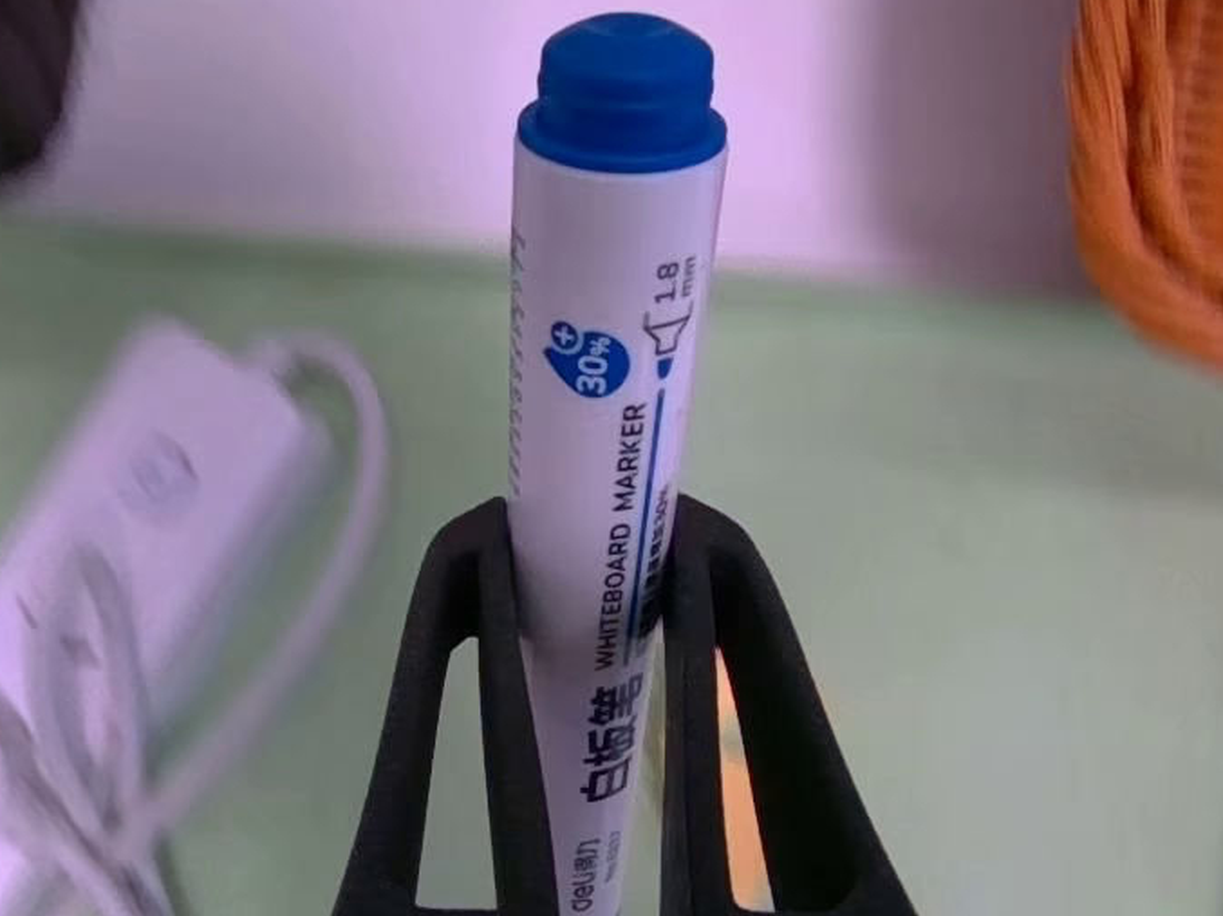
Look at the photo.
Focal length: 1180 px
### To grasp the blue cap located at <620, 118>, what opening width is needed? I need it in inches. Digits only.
0.5

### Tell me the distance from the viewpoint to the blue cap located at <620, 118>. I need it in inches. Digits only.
3.2

